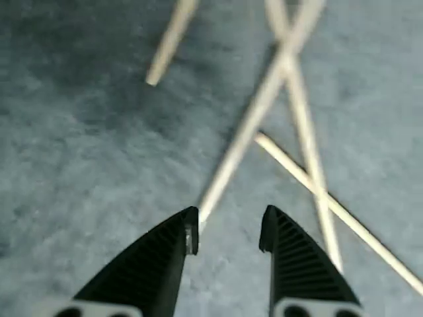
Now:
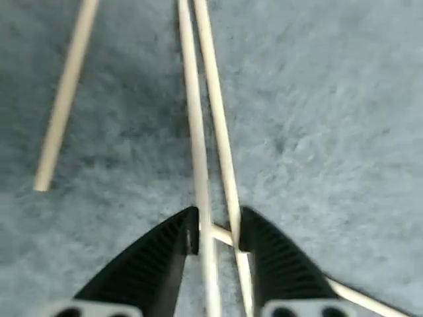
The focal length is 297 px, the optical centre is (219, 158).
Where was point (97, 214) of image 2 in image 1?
[189, 117]
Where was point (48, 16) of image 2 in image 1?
out of view
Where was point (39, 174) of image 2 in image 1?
[151, 71]
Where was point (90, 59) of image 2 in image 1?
out of view
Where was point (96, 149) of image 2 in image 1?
[202, 61]
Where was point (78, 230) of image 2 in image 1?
[172, 126]
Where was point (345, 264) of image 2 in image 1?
[374, 213]
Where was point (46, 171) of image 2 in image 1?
[158, 69]
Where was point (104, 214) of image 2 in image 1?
[195, 119]
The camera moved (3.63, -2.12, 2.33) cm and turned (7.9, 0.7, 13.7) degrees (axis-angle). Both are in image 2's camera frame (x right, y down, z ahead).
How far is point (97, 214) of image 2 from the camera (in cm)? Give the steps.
Same point in image 1: (189, 117)
Lens distortion: small
Corrected for the turn = (189, 117) rotated by (-7.9, -0.7, -13.7) degrees = (182, 166)
Parallax in x = 182 - 97 = 85 px
Pixels from centre = 182 - 219 = -37 px
Depth = (focal length * move right - pixels from centre * move ahead) / parallax = (297 * 3.63 - (-37) * 2.33) / 85 = (1078.11 - (-86.21)) / 85 = 1164.32 / 85 = 13.7 cm
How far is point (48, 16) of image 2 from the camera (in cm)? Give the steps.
Same point in image 1: out of view, so can't triangulate
Depth ≈ 13.3 cm
